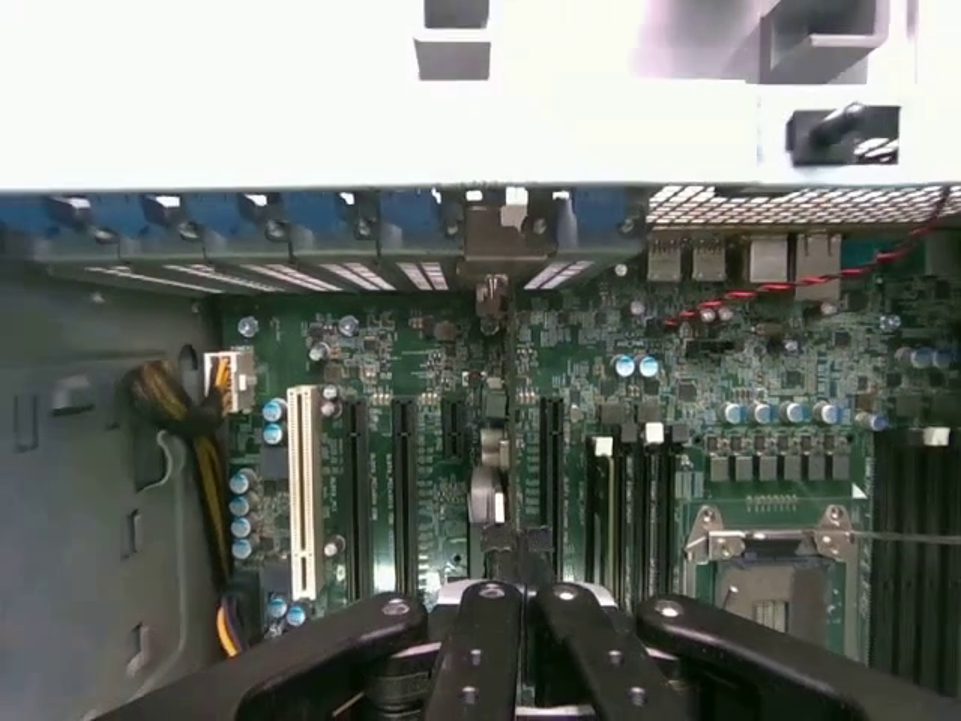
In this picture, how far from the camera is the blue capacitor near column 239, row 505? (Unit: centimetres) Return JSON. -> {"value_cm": 24.3}
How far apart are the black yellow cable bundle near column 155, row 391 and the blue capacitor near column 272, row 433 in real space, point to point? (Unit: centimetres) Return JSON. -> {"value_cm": 6.7}
